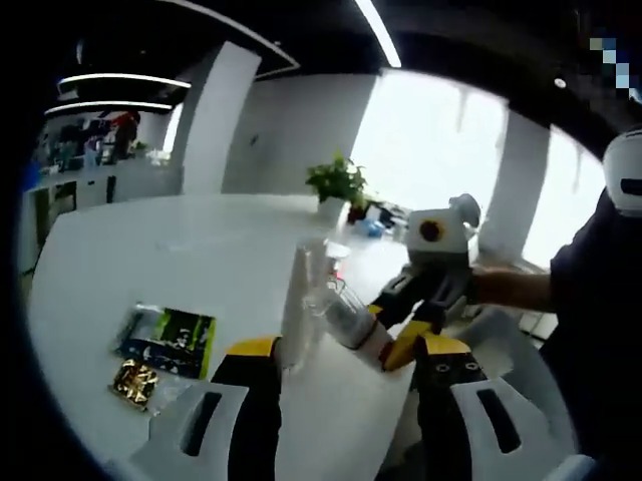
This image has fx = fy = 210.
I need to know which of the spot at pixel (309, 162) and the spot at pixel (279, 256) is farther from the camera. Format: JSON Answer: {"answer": "spot at pixel (309, 162)"}
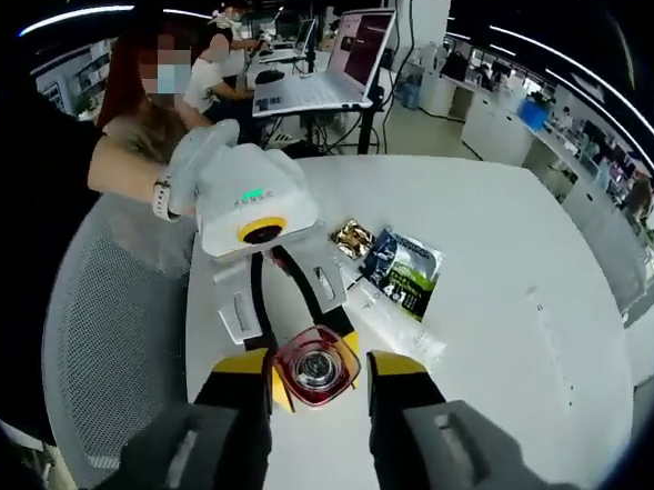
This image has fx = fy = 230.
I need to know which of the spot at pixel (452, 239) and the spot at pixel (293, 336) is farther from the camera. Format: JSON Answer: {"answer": "spot at pixel (452, 239)"}
